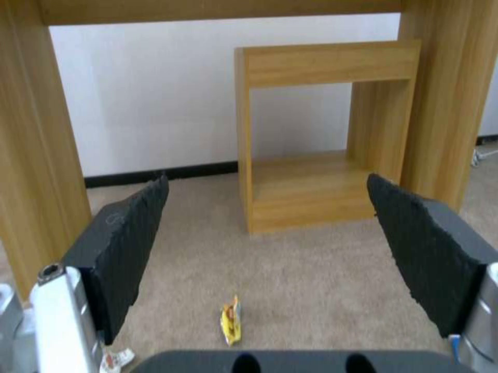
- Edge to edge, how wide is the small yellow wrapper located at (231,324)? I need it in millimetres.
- 49 millimetres
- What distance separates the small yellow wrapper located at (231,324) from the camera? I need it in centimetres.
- I'd estimate 58.8 centimetres.
